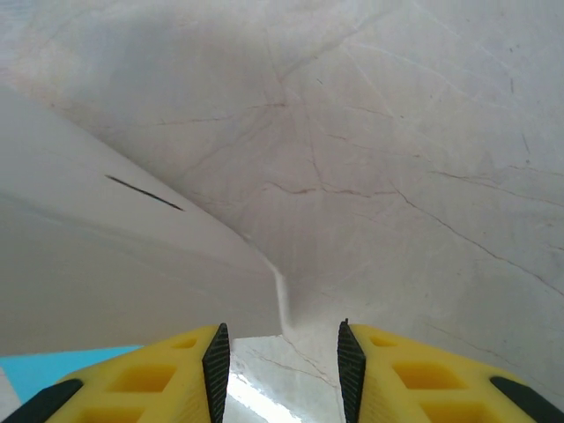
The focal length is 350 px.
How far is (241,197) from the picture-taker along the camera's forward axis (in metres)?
0.192

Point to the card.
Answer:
(115,265)

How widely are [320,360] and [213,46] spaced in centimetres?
20.7

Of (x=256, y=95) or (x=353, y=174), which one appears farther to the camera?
(x=256, y=95)

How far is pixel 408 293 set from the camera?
0.138 m

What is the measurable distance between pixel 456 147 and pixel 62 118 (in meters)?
0.331

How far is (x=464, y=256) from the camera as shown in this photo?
132 mm

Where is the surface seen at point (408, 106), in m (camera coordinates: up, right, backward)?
(0.048, 0.059, -0.157)

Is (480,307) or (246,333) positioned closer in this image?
(480,307)

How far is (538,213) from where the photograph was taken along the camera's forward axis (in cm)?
12.3

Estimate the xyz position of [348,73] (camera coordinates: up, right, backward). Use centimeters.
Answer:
(7.1, 3.6, -17.7)

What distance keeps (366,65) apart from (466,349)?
13.4cm

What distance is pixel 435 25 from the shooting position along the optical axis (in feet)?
0.522

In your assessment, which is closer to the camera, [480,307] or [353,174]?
[480,307]

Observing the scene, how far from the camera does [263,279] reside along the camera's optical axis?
0.166m

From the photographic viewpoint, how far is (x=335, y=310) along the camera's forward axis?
151 mm

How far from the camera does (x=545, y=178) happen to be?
12.5 cm

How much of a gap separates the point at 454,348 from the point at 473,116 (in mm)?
92
